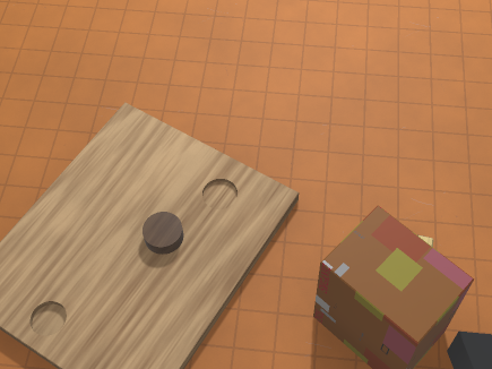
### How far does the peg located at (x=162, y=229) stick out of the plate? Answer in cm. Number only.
1.2

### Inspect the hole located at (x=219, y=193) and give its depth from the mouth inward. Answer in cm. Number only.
0.4

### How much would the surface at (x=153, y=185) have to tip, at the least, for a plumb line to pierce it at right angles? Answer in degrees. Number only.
0

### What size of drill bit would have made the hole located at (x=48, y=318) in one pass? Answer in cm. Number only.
2.7

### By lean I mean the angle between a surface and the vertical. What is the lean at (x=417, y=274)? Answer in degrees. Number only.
90

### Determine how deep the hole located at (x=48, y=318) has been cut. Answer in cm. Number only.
0.6

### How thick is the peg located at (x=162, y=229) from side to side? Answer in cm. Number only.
3.1

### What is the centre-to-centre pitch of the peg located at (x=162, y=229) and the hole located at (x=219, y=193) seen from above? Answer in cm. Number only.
5.7

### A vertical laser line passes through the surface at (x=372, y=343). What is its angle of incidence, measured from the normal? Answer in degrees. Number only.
90

